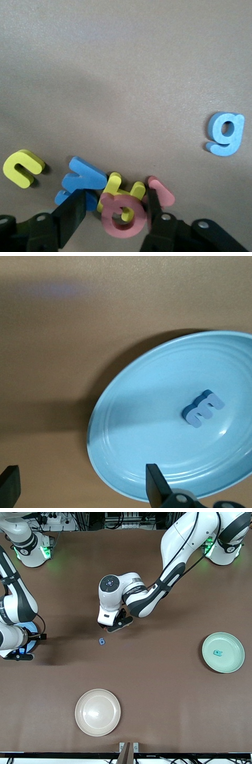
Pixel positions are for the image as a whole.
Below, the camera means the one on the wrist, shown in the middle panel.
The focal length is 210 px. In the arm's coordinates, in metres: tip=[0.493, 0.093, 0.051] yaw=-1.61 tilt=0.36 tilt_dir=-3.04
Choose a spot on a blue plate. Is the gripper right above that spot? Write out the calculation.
Blue plate: pixel (151, 438)
Where the gripper would land: (82, 424)
Offset right in the image ≈ 0.071 m
Offset up in the image ≈ -0.019 m
Image right, in the arm's axes = (cos(yaw), sin(yaw)) = (cos(-1.61), sin(-1.61)) = (-0.039, -0.999)
Image up, in the arm's axes = (-sin(yaw), cos(yaw)) = (0.999, -0.039)
Move = offset right * image right + offset up * image up = 0.071 * (-0.039, -0.999) + (-0.019) * (0.999, -0.039) = (-0.022, -0.070) m
Target = tip + move = (0.493, 0.093) + (-0.022, -0.070) = (0.471, 0.023) m
Length of the move = sqrt((-0.022)^2 + (-0.070)^2) = 0.073 m
Lined up (within 0.02 m)? 0.073 >= 0.02, so no
